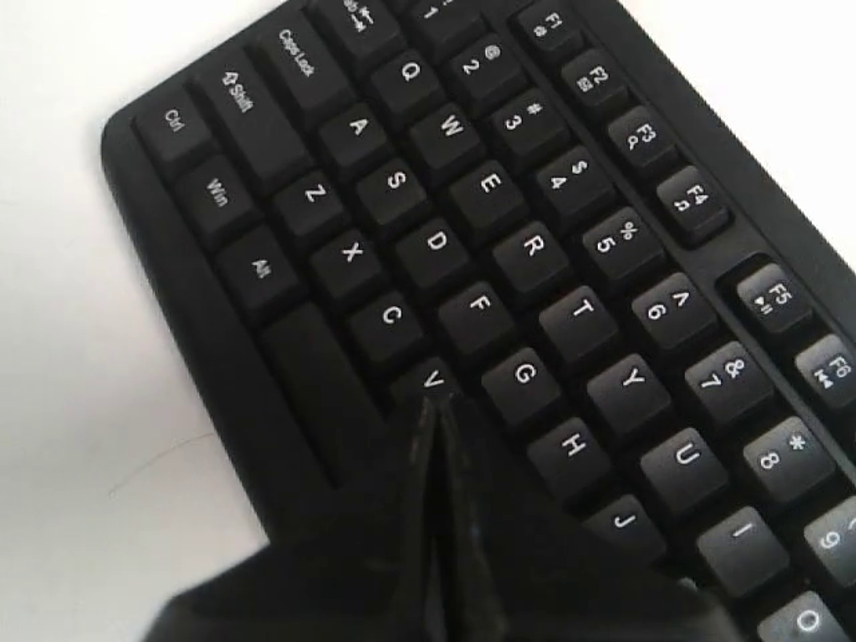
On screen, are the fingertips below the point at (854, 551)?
no
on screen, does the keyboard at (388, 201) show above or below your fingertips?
above
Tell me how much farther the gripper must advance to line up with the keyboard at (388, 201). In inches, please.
2.5
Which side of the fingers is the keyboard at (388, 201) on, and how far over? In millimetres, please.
left: 10
